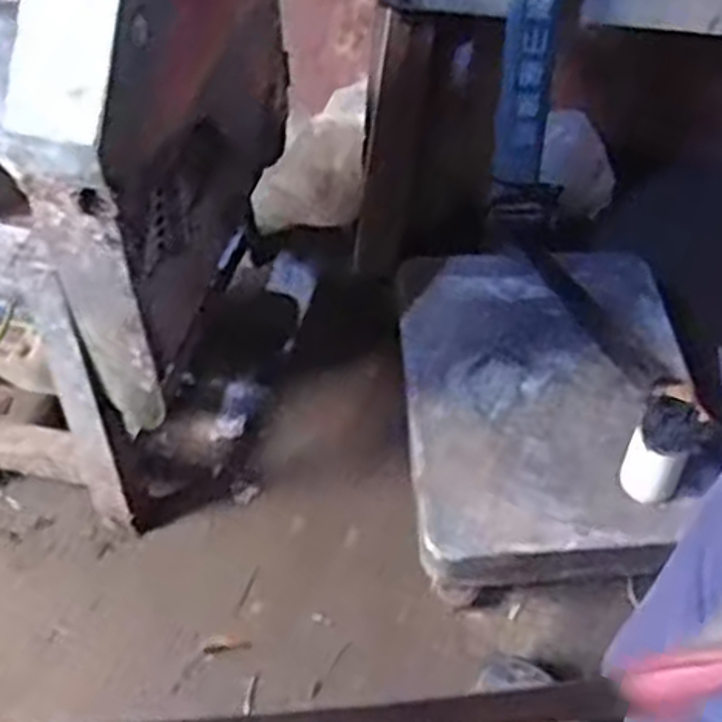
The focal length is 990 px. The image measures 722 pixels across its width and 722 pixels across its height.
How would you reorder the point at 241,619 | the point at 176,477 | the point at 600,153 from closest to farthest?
the point at 241,619 < the point at 176,477 < the point at 600,153

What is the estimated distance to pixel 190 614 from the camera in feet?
3.357

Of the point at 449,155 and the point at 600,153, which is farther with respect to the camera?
the point at 600,153

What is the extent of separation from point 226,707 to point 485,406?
383mm

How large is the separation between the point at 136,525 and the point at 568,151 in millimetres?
747

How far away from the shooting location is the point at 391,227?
4.243ft

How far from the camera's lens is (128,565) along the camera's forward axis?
3.482ft

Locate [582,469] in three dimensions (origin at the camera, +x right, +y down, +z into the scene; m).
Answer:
(0.221, 0.107, 0.969)

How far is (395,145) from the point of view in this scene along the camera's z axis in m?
1.227

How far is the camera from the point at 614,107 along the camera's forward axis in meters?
1.280

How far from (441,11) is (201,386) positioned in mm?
520

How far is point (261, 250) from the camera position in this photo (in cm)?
130.9

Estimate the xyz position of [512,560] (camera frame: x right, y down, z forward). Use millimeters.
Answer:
(143, 184, 917)

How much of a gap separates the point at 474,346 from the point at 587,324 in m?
0.131

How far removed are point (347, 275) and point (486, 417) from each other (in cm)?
37.5

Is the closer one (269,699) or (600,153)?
(269,699)

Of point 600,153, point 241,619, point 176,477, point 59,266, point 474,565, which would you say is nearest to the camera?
point 59,266

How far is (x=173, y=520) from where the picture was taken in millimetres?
1094

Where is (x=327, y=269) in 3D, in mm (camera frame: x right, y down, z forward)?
(-41, -124, 1319)

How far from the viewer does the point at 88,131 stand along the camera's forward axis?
693 millimetres

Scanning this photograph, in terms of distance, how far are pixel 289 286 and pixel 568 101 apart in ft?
1.471

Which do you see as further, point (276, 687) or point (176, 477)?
point (176, 477)

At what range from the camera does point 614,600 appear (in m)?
1.002
